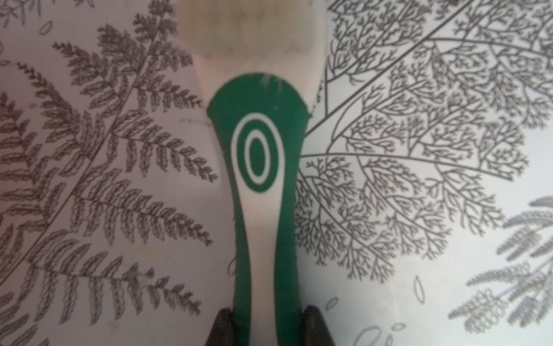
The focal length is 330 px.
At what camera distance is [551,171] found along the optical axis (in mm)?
98

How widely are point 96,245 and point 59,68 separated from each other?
52 mm

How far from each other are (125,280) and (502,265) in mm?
111

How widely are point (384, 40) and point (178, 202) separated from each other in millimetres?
75

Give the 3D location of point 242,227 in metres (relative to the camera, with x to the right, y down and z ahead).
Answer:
(-0.009, 0.013, 0.087)

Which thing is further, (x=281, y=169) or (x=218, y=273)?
(x=218, y=273)

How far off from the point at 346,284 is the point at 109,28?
0.10 m

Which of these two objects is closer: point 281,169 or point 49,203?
point 281,169

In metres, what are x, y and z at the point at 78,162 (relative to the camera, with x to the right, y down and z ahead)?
(-0.060, -0.003, 0.099)

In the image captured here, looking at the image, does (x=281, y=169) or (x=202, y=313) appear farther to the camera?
(x=202, y=313)

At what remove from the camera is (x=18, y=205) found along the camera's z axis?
101 millimetres

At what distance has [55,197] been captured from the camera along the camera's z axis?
101 millimetres

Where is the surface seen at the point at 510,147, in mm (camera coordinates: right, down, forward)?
(66, -7, 97)

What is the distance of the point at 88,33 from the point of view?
9.4 cm

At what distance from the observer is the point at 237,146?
80 millimetres

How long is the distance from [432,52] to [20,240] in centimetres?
13.5

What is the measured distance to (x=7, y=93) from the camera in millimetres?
97

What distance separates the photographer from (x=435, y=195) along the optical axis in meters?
0.10

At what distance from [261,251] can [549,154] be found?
0.09m

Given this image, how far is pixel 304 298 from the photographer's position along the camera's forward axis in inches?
4.06

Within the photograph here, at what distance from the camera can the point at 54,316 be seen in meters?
0.10
